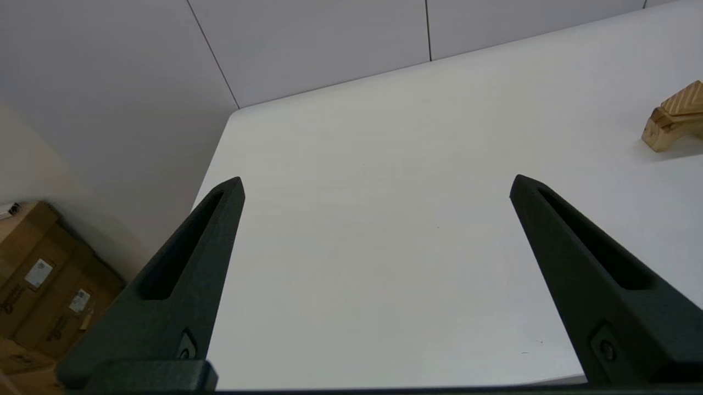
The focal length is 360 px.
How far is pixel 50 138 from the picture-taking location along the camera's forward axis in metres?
0.745

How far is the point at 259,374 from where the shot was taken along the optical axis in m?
0.302

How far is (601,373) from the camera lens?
7.9 cm

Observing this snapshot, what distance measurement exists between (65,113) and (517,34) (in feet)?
2.994

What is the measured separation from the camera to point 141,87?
2.249 ft

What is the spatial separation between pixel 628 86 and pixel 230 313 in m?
0.594

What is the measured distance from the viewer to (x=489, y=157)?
1.464ft

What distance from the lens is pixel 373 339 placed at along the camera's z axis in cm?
30.4

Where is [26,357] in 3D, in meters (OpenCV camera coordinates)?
(-0.801, 0.378, 0.854)

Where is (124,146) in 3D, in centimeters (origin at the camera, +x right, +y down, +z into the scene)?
(-51.2, -12.3, 77.4)

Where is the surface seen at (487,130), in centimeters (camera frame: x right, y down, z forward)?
(18.0, -9.9, 48.9)

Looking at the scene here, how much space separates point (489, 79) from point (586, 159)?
0.824ft

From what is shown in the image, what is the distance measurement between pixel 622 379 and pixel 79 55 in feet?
2.789

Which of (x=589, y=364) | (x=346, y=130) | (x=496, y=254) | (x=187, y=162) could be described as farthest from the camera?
(x=187, y=162)

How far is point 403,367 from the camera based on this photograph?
28.1cm

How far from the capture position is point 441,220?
387 mm

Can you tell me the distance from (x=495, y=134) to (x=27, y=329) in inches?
43.70

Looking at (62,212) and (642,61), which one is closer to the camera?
(642,61)

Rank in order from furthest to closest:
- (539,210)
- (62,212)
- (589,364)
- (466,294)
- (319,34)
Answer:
(62,212) → (319,34) → (466,294) → (539,210) → (589,364)

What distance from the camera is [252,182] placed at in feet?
1.706

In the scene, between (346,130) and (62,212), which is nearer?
(346,130)

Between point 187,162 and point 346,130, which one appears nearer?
point 346,130

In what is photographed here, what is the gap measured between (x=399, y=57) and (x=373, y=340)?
562 mm
